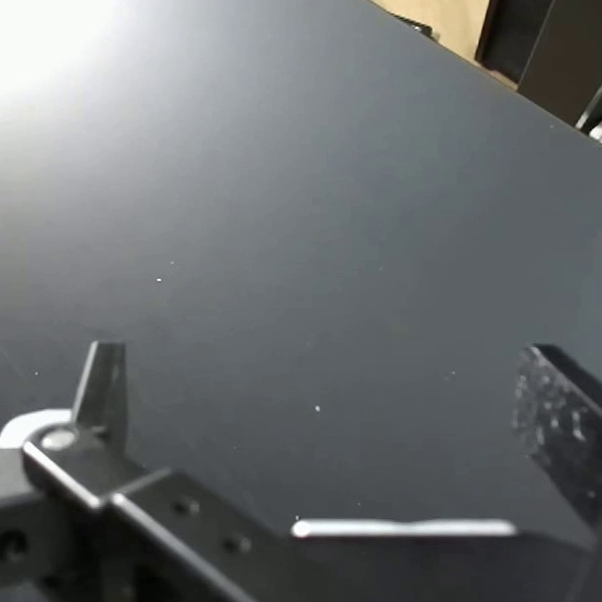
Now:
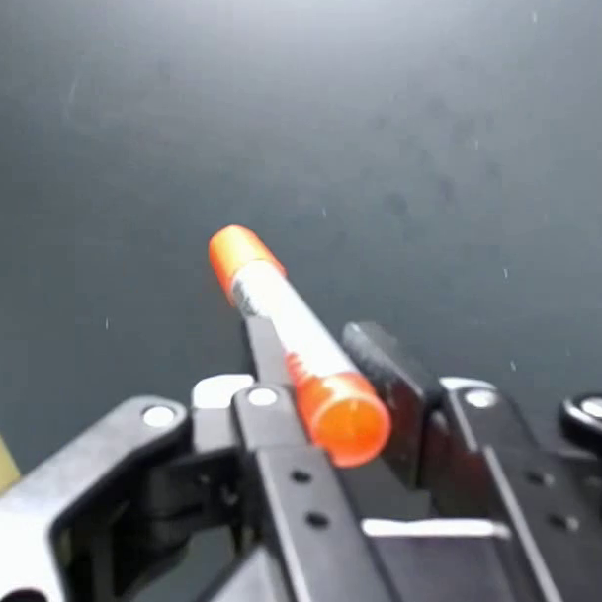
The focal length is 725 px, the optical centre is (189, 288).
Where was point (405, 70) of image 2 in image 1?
[47, 345]
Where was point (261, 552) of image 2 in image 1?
on the gripper
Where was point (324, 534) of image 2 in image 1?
on the gripper
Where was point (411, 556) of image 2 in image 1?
on the gripper
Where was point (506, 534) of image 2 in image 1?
on the gripper
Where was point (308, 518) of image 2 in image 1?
on the gripper
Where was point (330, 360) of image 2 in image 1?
moved
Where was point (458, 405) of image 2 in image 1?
on the gripper
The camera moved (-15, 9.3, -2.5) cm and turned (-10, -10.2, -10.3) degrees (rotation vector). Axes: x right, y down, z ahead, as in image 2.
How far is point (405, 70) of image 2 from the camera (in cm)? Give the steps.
In image 1: (47, 345)
Lens distortion: small
Corrected for the turn = (47, 345) rotated by (10, 10.2, 10.3) degrees = (181, 204)
Shift in x = 181 - 405 = -224 px
Pixels from centre = 181 - 189 = -8 px
Depth = (focal length × move right - pixels from centre × move ahead) / shift = (725 × (-15) - (-8) × (-2.5)) / (-224) = (-10875 - 20) / (-224) = -10895 / (-224) = 48.6 cm
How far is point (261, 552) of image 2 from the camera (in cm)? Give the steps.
In image 1: it moves with the camera, so can't triangulate
Estimated depth ≈ 9.3 cm
